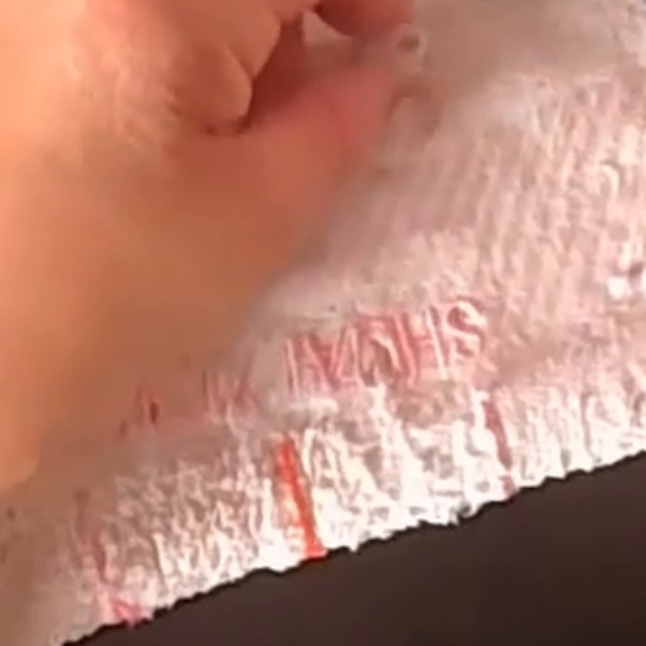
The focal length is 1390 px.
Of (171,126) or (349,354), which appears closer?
(171,126)

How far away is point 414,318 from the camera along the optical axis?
0.263 m

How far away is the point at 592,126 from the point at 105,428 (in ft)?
0.357

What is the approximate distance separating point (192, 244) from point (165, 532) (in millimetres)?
69

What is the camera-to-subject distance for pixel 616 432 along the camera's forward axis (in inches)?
9.91

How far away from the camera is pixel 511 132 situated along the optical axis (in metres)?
0.270

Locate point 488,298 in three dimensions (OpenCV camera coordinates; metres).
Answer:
(0.031, -0.005, 0.262)

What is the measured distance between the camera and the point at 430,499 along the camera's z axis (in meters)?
0.253

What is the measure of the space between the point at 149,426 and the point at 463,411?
5.8 centimetres

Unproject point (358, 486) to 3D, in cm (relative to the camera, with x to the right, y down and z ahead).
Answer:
(0.7, 2.9, 25.2)

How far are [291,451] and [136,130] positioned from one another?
83mm

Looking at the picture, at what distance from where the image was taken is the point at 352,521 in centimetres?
25.2

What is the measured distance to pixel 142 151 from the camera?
19.5 centimetres

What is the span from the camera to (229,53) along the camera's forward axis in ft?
0.654

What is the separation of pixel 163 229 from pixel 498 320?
0.271 ft

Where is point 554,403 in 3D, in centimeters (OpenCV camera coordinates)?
(4.2, 1.4, 25.2)

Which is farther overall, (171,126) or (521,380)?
(521,380)

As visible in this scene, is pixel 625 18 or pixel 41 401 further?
pixel 625 18

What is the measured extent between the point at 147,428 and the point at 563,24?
11.3 cm

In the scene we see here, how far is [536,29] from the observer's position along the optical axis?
0.897 ft

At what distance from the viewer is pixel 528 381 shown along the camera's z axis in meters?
0.253
